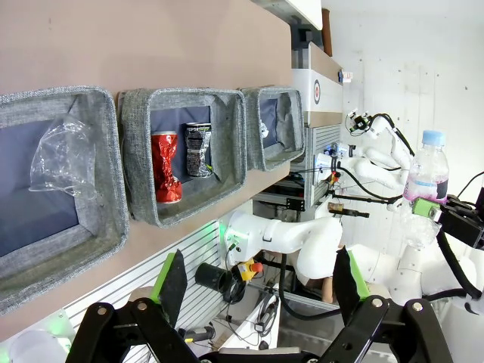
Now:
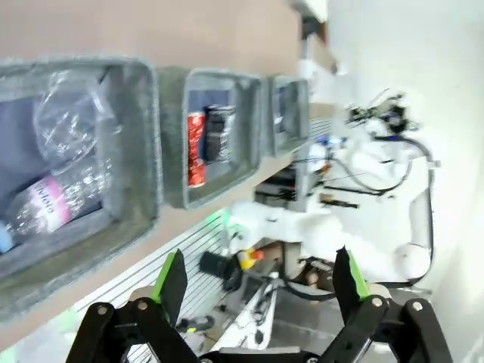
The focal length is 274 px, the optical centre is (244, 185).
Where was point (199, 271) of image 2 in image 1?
[195, 283]
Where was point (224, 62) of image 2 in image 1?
[203, 78]
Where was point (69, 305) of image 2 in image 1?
[52, 311]
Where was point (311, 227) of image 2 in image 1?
[307, 239]
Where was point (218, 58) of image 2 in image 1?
[197, 75]
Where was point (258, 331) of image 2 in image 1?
[262, 342]
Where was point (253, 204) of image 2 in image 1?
[250, 216]
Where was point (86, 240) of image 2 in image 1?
[64, 253]
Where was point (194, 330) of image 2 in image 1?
[192, 340]
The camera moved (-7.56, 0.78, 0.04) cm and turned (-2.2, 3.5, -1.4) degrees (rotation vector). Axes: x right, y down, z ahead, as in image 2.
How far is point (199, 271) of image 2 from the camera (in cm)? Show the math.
In image 1: (195, 283)
Lens distortion: too large to triangulate
Depth by eye ≈ 89.4 cm
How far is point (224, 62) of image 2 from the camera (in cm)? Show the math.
In image 1: (203, 78)
Lens distortion: too large to triangulate
Depth by eye ≈ 55.8 cm
